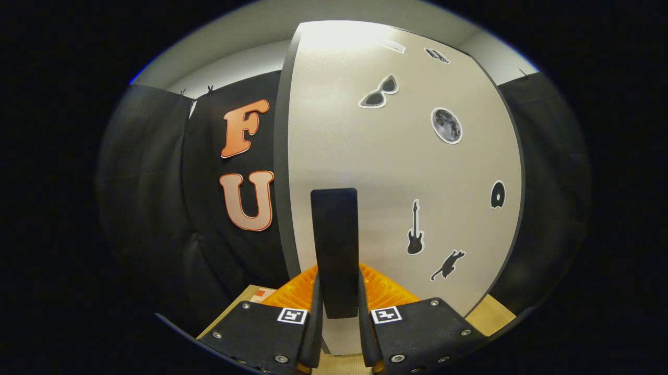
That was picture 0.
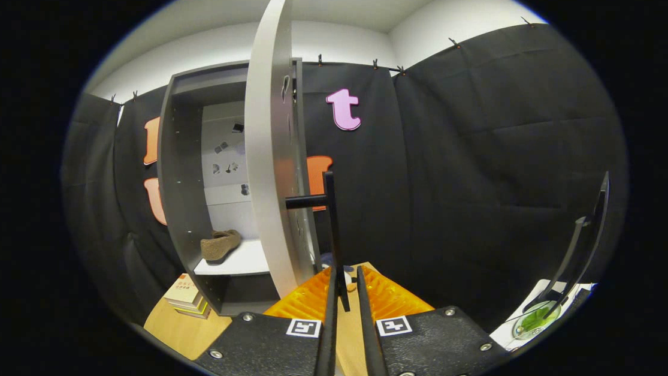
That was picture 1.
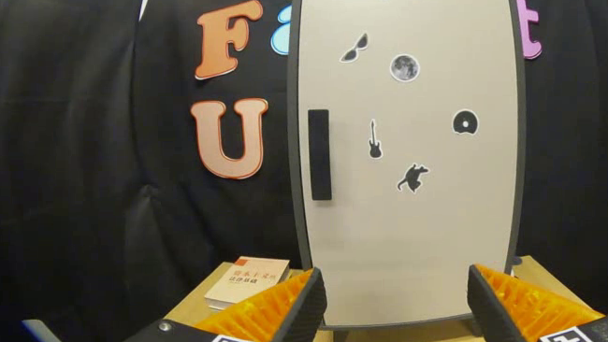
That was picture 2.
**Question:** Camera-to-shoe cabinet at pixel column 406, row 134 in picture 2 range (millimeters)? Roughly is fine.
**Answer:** 379 mm

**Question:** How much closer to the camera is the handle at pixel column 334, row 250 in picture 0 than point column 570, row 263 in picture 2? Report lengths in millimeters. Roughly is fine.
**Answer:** 742 mm

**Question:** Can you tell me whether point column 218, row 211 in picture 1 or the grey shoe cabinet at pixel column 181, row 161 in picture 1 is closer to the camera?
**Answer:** the grey shoe cabinet at pixel column 181, row 161 in picture 1

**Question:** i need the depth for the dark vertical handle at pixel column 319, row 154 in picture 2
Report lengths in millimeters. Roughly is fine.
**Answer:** 398 mm

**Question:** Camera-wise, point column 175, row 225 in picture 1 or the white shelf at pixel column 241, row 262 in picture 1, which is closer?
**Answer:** point column 175, row 225 in picture 1

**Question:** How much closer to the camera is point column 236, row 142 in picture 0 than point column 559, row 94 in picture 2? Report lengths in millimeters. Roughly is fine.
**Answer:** 105 mm

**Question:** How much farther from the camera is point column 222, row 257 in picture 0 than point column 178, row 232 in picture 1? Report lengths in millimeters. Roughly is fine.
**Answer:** 351 mm

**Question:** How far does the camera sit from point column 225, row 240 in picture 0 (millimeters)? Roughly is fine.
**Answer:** 723 mm

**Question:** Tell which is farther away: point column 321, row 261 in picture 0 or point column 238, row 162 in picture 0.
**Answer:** point column 238, row 162 in picture 0

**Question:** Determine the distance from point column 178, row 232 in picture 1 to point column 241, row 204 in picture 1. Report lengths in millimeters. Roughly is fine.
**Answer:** 314 mm

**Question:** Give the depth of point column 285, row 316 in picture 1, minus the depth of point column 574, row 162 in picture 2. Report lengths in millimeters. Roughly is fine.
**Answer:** -724 mm

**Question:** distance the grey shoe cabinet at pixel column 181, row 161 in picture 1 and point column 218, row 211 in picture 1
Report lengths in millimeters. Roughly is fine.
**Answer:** 277 mm

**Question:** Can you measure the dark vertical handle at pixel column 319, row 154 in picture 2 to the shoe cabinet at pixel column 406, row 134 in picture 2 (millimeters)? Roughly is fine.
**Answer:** 118 mm

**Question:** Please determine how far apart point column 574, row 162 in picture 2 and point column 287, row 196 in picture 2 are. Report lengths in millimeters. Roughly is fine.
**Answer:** 1069 mm

